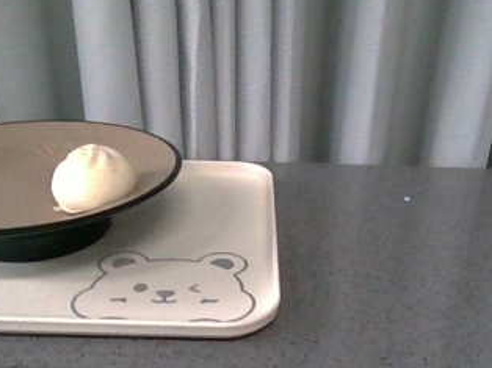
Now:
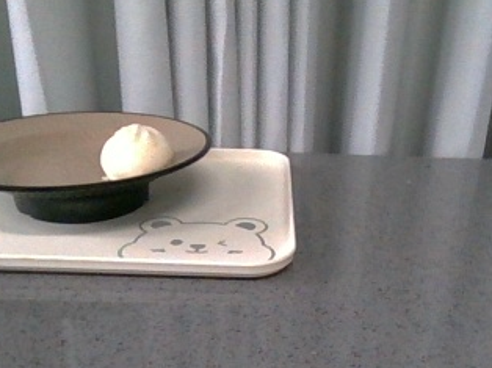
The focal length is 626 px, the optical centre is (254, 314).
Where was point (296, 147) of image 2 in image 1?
[280, 156]
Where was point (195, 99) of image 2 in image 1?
[165, 102]
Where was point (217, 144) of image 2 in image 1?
[191, 155]
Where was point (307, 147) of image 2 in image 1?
[293, 156]
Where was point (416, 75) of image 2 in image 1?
[413, 76]
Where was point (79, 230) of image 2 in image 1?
[27, 272]
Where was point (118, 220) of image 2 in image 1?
[73, 256]
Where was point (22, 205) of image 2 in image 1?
out of view
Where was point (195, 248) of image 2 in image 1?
[162, 296]
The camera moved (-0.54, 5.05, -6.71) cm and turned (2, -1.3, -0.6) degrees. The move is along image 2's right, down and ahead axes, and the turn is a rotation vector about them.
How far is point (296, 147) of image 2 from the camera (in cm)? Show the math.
Same point in image 1: (280, 156)
Lens distortion: small
Corrected for the turn = (280, 156) rotated by (-2, 1.3, 0.6) degrees = (296, 179)
Parallax in y = 179 - 147 = 32 px
Pixels from centre = 179 - 314 = -135 px
Depth = (focal length * move down - pixels from centre * move ahead) / parallax = (626 * 5.05 - (-135) * (-6.71)) / 32 = (3161.3 - 905.85) / 32 = 2255.45 / 32 = 70.5 cm
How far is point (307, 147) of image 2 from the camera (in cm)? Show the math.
Same point in image 1: (293, 156)
Lens distortion: small
Corrected for the turn = (293, 156) rotated by (-2, 1.3, 0.6) degrees = (308, 179)
Parallax in y = 179 - 147 = 32 px
Pixels from centre = 179 - 314 = -135 px
Depth = (focal length * move down - pixels from centre * move ahead) / parallax = (626 * 5.05 - (-135) * (-6.71)) / 32 = (3161.3 - 905.85) / 32 = 2255.45 / 32 = 70.5 cm
